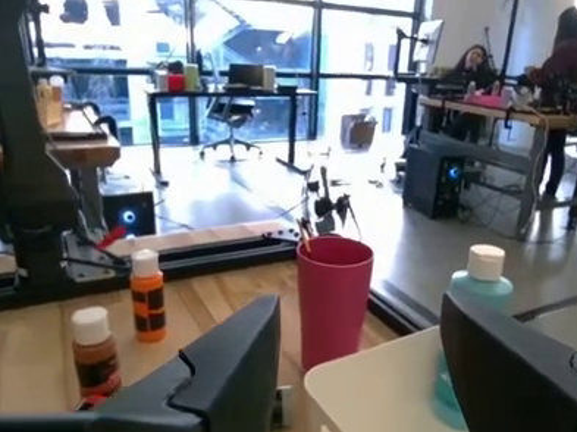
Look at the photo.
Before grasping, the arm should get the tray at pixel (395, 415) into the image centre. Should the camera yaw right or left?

right

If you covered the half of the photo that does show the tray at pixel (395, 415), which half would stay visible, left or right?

left

